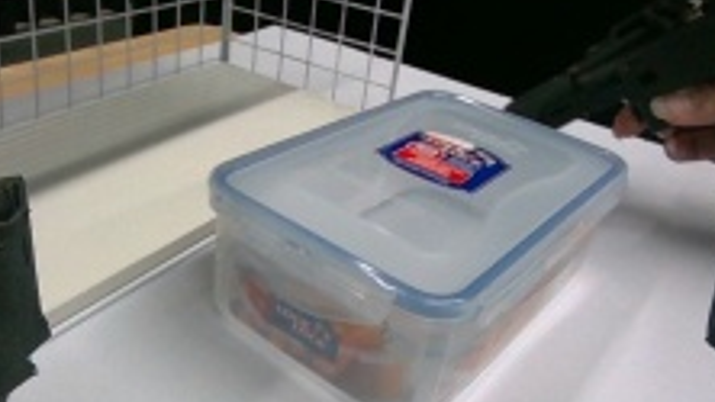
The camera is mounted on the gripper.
Would you say point (587, 377) is behind point (40, 110), depth-wise, from the camera's view?
[A] No
[B] Yes
Answer: A
Which one is closer up, point (198, 255) or point (400, 310)?
[A] point (198, 255)
[B] point (400, 310)
Answer: B
quick check: point (162, 323) or point (56, 390) closer to cam?
[A] point (162, 323)
[B] point (56, 390)
Answer: B
Give me the depth of point (185, 246).
[A] 35 centimeters
[B] 16 centimeters
Answer: A
